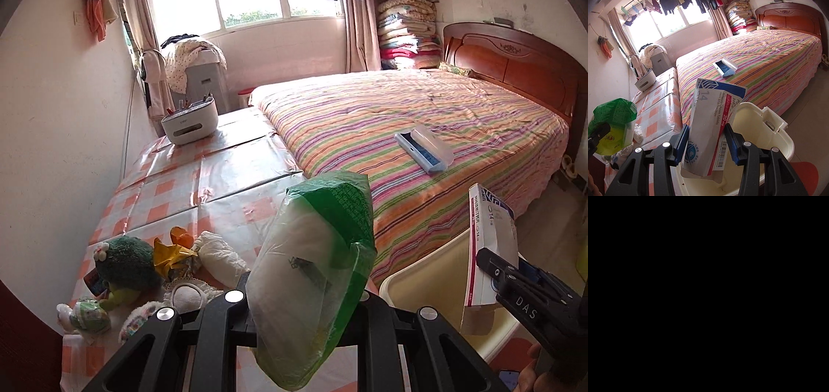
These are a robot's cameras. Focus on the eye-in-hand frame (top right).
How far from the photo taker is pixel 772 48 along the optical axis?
0.441 meters

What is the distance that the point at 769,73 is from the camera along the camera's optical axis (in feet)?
1.089

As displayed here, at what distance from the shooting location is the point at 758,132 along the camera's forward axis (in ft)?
0.726

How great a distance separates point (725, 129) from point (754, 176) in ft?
0.225

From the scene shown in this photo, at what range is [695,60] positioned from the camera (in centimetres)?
76.5

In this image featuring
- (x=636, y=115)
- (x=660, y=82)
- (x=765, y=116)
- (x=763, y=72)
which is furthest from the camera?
(x=660, y=82)

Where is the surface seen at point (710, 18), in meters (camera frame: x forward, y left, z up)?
(2.121, -0.064, 2.294)

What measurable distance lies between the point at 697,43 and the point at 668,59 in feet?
3.184

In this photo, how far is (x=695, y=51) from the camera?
1270mm

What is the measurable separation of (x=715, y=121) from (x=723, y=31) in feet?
9.466

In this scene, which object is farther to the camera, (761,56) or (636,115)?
(761,56)

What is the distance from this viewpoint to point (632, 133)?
0.145 m

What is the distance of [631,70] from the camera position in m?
1.278

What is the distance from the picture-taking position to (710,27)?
7.464 ft

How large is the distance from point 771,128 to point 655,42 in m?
2.881

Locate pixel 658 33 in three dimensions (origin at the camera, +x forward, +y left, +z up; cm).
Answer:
(193.8, 133.0, 176.8)

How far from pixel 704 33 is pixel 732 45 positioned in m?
2.094

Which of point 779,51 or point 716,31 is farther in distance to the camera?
point 716,31

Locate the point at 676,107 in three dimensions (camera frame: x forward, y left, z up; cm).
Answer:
(36.5, 12.7, -3.5)

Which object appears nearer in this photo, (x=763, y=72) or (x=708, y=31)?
(x=763, y=72)

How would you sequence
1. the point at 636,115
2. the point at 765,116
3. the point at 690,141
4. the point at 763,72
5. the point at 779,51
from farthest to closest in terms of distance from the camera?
the point at 779,51 > the point at 763,72 > the point at 765,116 > the point at 636,115 > the point at 690,141

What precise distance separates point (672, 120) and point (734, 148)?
25.9 centimetres

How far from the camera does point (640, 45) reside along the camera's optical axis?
1896mm
